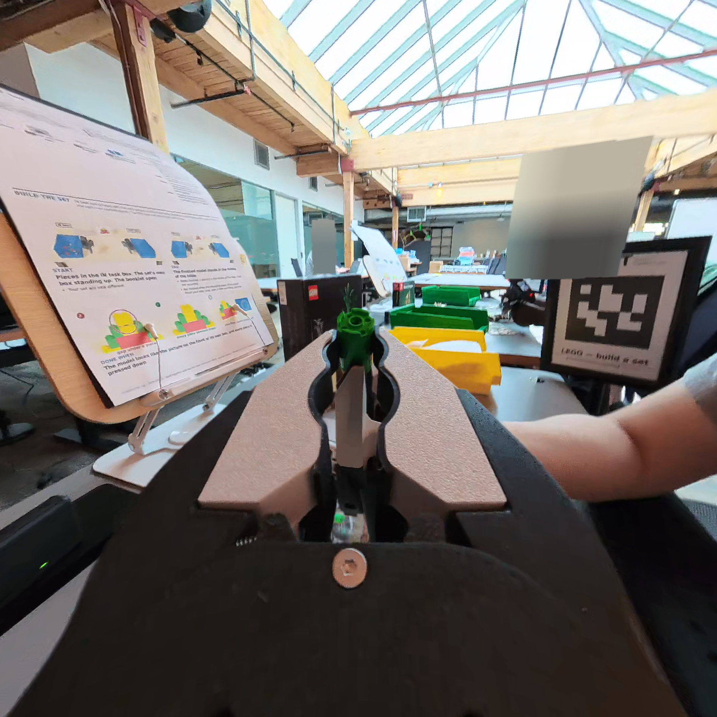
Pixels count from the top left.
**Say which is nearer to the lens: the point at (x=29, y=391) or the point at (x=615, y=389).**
The point at (x=615, y=389)

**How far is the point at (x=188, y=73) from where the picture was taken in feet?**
About 13.1ft

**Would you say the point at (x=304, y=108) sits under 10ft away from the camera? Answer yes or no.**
No

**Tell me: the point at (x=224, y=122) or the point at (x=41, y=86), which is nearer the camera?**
The point at (x=41, y=86)

